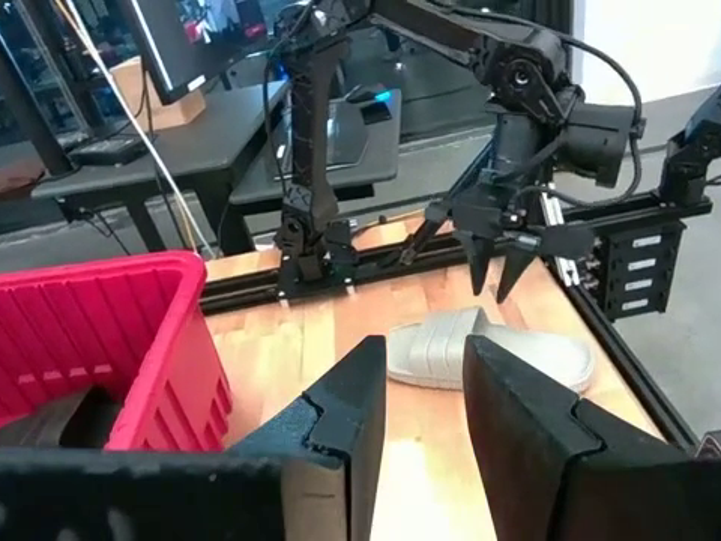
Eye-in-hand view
<question>How far is the spot at pixel (332,286) from me, looking through this camera in cm? Digits only.</question>
<answer>77.5</answer>
<question>How far back from the lens is the spot at pixel (718,224) in cm? Digits only.</question>
<answer>201.6</answer>
<question>From the camera's point of view, is the spot at pixel (71,65) or the spot at pixel (415,489) farther away?</question>
<answer>spot at pixel (71,65)</answer>
<question>What's the camera depth reading for the spot at pixel (394,412) in cm? Digits only.</question>
<answer>56.9</answer>
<question>closer one? the spot at pixel (458,502) / the spot at pixel (538,335)</question>
<answer>spot at pixel (458,502)</answer>
